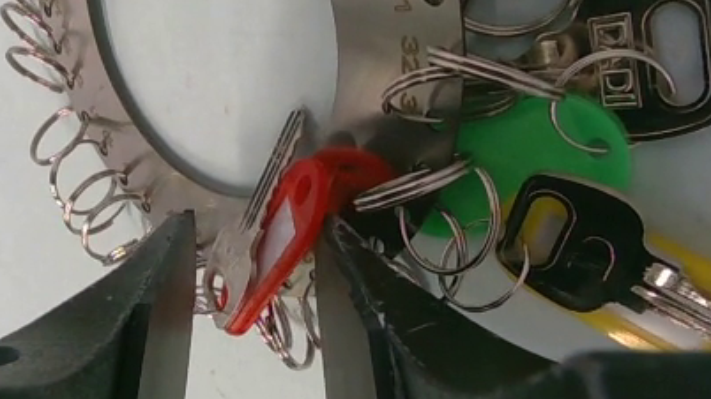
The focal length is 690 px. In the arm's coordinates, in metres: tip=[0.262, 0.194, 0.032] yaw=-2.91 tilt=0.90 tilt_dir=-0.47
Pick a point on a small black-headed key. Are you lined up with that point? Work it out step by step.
Small black-headed key: at (600, 263)
Where the gripper would land, going straight down: (269, 220)
Offset right in the picture ≈ 0.066 m
Offset up in the picture ≈ 0.012 m (as if seen from straight overhead; perspective puts the point's pixel below the landing spot)
Picture right, in the arm's axes = (cos(yaw), sin(yaw)) = (cos(-2.91), sin(-2.91)) = (-0.973, -0.230)
Picture up, in the arm's axes = (-sin(yaw), cos(yaw)) = (0.230, -0.973)
Move = offset right * picture right + offset up * picture up = 0.066 * (-0.973, -0.230) + 0.012 * (0.230, -0.973) = (-0.061, -0.027) m
New position = tip + move = (0.262, 0.194) + (-0.061, -0.027) = (0.201, 0.167) m
Length of the move = sqrt((-0.061)^2 + (-0.027)^2) = 0.067 m
Lined up (within 0.02 m)? 0.067 >= 0.02, so no
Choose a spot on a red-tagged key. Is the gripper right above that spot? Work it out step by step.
Red-tagged key: at (326, 180)
Where the gripper would land, going straight down: (269, 220)
Offset right in the picture ≈ 0.017 m
Offset up in the picture ≈ 0.016 m
Picture right, in the arm's axes = (cos(yaw), sin(yaw)) = (cos(-2.91), sin(-2.91)) = (-0.973, -0.230)
Picture up, in the arm's axes = (-sin(yaw), cos(yaw)) = (0.230, -0.973)
Move = offset right * picture right + offset up * picture up = 0.017 * (-0.973, -0.230) + 0.016 * (0.230, -0.973) = (-0.013, -0.019) m
New position = tip + move = (0.262, 0.194) + (-0.013, -0.019) = (0.249, 0.175) m
Length of the move = sqrt((-0.013)^2 + (-0.019)^2) = 0.023 m
Lined up (within 0.02 m)? 0.023 >= 0.02, so no
